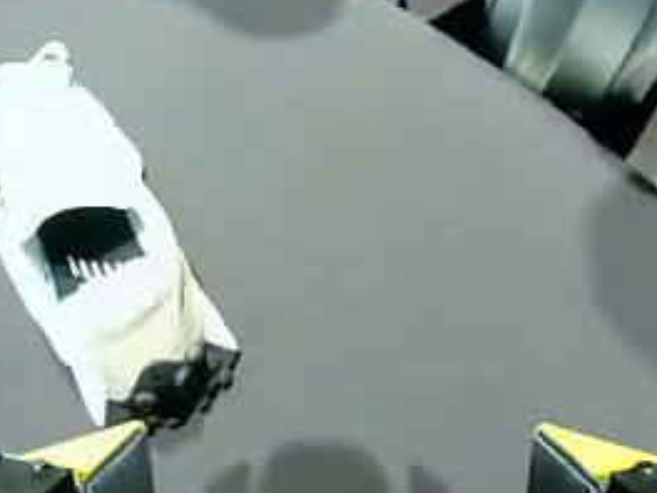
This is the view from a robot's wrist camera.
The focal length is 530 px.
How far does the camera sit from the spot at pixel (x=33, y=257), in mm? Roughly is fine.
236 mm.
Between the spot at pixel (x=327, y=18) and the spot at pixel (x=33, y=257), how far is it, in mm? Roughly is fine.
342 mm.
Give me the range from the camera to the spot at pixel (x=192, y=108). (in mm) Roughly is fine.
386 mm.
